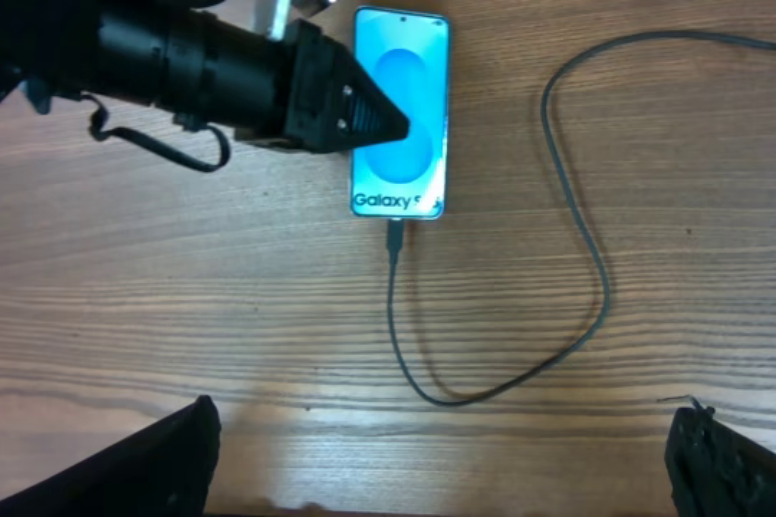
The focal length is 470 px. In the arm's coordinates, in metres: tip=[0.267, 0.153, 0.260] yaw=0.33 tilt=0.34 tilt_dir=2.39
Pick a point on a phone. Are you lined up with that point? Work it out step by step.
Phone: at (401, 38)
Spot straight below the gripper: (503, 257)
Gap right in the image ≈ -0.075 m
Gap up in the image ≈ 0.160 m
Image right, in the arm's axes = (cos(yaw), sin(yaw)) = (cos(0.33), sin(0.33)) = (0.946, 0.324)
Image up, in the arm's axes = (-sin(yaw), cos(yaw)) = (-0.324, 0.946)
Move = gap right × image right + gap up × image up = -0.075 × (0.946, 0.324) + 0.160 × (-0.324, 0.946) = (-0.123, 0.127) m
Target = tip + move = (0.267, 0.153) + (-0.123, 0.127) = (0.144, 0.280) m
Distance to move = √((-0.123)² + 0.127²) = 0.177 m
Lined up (within 0.02 m)? 0.177 ≥ 0.02, so no
